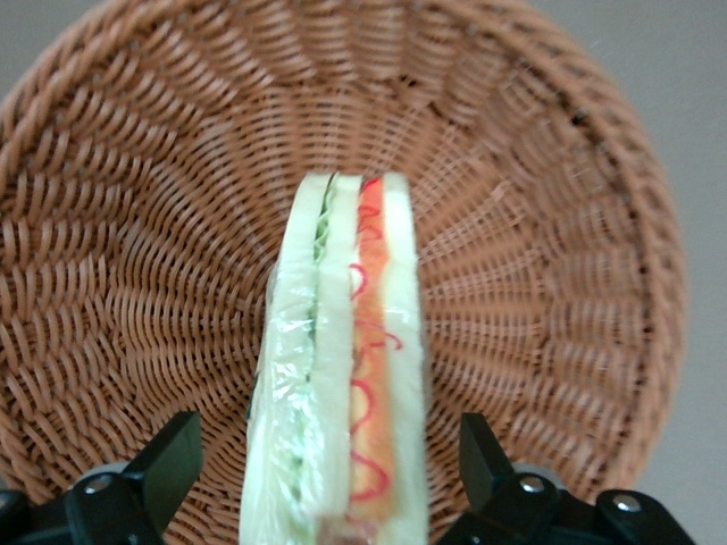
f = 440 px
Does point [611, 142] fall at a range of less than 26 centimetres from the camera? Yes.
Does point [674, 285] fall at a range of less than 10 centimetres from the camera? No.
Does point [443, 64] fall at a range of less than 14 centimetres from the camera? No.
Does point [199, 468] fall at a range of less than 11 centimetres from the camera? No.
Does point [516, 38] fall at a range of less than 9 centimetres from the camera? No.
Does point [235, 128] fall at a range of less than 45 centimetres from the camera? Yes.
